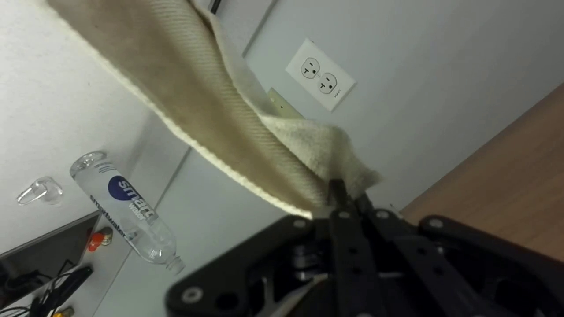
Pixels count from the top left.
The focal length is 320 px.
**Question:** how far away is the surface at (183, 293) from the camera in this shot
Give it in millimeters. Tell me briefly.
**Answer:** Looks like 87 mm.

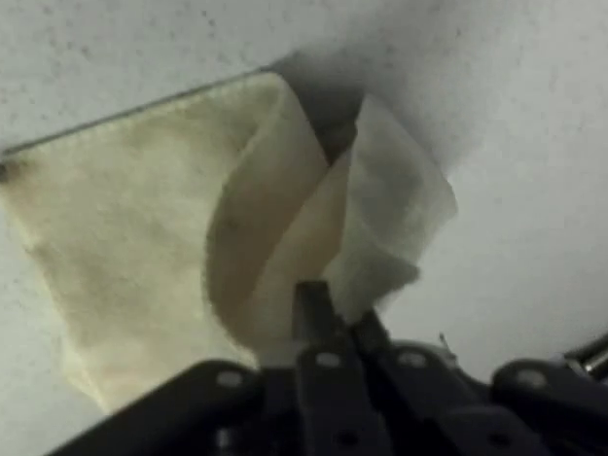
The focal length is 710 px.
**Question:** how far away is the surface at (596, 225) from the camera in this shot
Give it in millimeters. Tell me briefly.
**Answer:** Looks like 411 mm.

